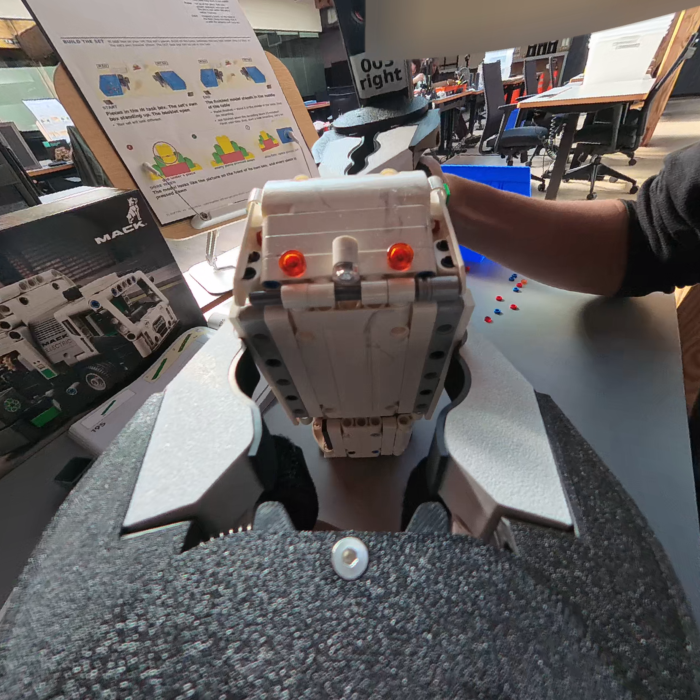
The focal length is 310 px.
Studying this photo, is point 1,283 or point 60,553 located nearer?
point 60,553

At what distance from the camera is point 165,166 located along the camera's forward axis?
1.394ft

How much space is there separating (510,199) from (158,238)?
0.403 m

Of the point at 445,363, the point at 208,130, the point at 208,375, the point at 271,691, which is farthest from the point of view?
the point at 208,130

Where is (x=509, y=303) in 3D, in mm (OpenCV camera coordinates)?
(220, -64, 415)

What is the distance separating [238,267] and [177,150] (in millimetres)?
468

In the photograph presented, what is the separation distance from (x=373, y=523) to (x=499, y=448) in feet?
0.633

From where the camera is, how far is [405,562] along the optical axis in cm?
5.0

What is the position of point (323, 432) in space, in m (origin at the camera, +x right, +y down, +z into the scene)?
(-0.015, 0.049, 0.181)

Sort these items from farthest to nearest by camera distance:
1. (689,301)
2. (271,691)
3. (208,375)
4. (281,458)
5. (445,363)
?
(689,301), (281,458), (445,363), (208,375), (271,691)

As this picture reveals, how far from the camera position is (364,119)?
0.737ft

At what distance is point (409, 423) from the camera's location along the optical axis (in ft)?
0.533

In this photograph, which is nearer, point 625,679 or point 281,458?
point 625,679

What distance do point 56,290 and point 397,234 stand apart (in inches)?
14.36

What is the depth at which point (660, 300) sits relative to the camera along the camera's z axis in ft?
1.243

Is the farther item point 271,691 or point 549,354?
point 549,354

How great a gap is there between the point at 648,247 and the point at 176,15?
2.252ft

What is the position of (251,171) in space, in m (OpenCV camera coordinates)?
(-0.156, -0.283, 0.485)

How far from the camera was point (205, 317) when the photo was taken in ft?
1.592

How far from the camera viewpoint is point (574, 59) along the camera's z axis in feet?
13.931

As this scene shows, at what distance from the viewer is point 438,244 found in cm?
10.0

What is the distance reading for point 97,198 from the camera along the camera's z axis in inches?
12.52

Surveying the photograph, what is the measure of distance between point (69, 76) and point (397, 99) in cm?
42.4
